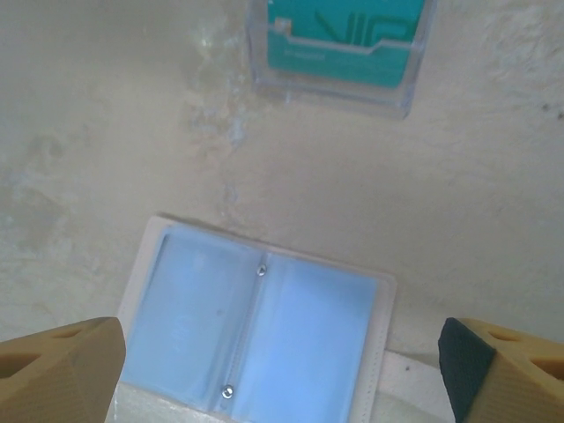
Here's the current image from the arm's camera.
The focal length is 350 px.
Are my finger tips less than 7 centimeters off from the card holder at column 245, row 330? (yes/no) No.
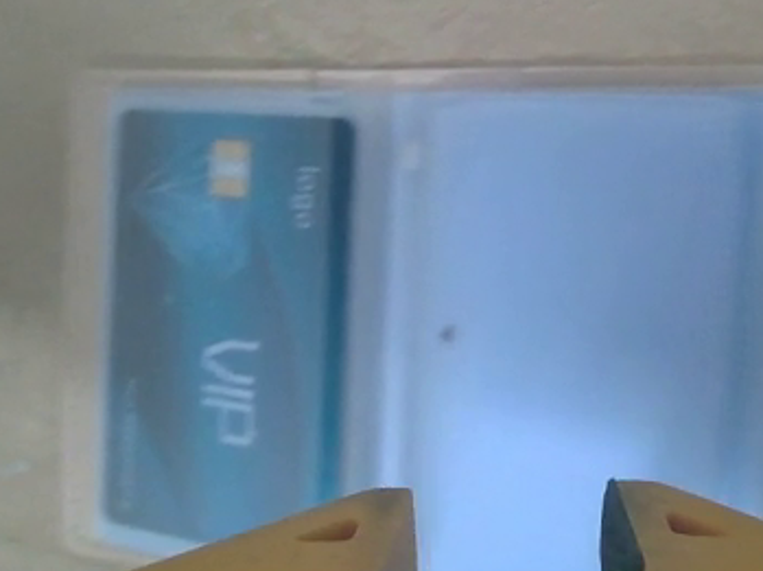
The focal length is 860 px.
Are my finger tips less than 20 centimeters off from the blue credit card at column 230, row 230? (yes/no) Yes.
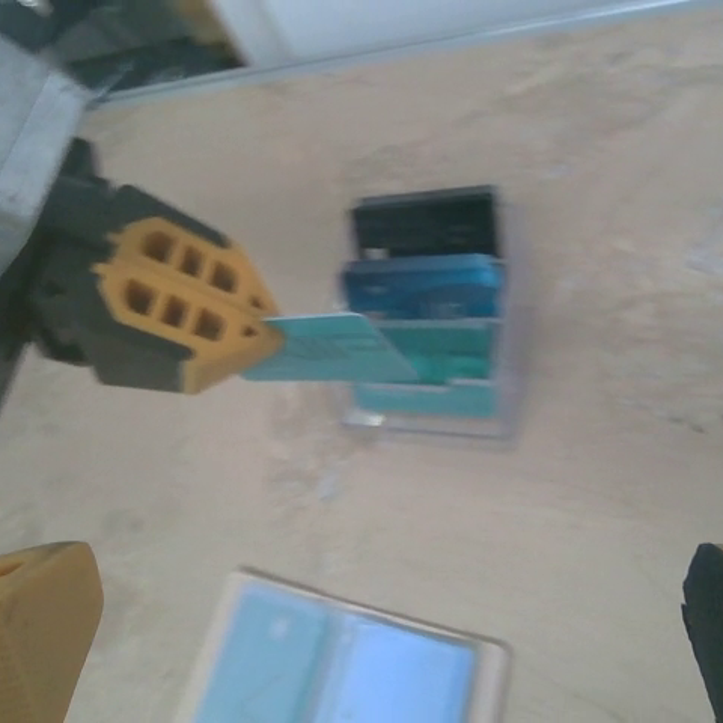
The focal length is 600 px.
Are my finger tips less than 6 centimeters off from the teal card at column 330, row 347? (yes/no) No.
